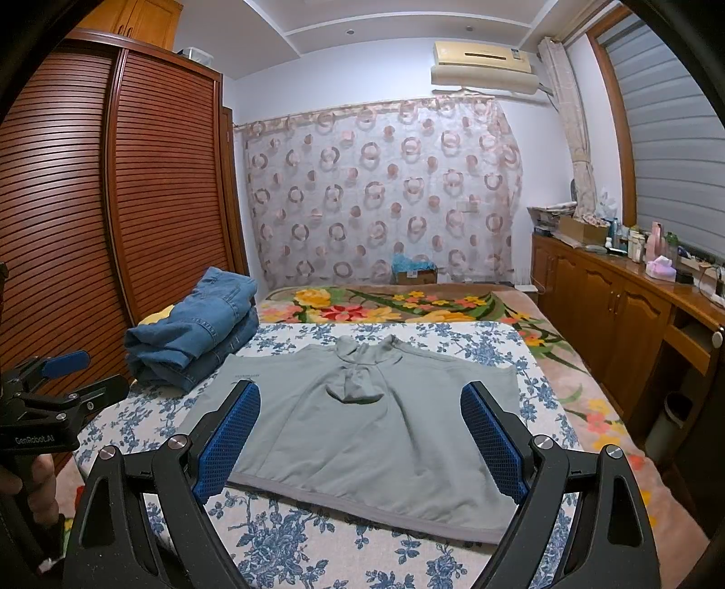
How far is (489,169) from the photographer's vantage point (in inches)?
69.41

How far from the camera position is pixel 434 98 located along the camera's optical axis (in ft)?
5.48

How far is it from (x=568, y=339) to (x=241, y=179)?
2817mm

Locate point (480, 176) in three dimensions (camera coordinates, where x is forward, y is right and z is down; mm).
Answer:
(1803, 913, -1025)

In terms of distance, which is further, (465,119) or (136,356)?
(465,119)

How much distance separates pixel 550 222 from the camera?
1.65 m

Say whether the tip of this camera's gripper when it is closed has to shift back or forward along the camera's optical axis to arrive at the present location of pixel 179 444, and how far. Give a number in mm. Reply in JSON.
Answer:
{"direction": "back", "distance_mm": 65}

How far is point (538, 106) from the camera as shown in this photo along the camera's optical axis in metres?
1.44

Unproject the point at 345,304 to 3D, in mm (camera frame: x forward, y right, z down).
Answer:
(1342, -52, -46)

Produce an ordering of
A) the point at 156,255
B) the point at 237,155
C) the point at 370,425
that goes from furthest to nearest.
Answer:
the point at 237,155
the point at 156,255
the point at 370,425

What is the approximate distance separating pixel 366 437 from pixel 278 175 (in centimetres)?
238.6

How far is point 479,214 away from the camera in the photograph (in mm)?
1899

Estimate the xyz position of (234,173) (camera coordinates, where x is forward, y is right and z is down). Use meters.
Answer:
(2.112, -1.066, -1.227)

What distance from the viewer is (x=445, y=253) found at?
2062 millimetres

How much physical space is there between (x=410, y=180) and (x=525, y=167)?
0.93 m

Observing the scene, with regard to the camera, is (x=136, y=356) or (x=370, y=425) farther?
(x=136, y=356)

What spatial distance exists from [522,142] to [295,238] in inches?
79.20

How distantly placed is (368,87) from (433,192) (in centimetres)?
104.4

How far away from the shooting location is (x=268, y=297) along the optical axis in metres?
1.49

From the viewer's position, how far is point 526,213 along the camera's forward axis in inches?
71.20

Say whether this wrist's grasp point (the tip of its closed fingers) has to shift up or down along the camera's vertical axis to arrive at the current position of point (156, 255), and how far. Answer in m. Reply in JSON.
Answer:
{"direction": "up", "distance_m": 0.278}

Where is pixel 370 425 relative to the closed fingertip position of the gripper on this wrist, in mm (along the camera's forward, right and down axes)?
(119, 11, 65)

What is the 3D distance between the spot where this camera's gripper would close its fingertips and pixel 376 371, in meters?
0.20

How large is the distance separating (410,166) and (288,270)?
4.380ft

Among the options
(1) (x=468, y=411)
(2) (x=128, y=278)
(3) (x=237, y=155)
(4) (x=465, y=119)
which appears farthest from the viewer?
(3) (x=237, y=155)

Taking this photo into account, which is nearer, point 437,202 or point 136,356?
point 136,356

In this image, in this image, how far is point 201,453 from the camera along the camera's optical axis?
0.06 meters
